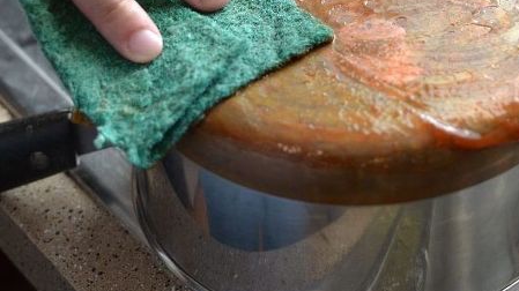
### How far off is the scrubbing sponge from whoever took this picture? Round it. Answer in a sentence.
That's 73 cm.

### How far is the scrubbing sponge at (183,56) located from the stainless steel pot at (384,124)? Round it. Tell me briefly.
Around 9 cm, point to point.

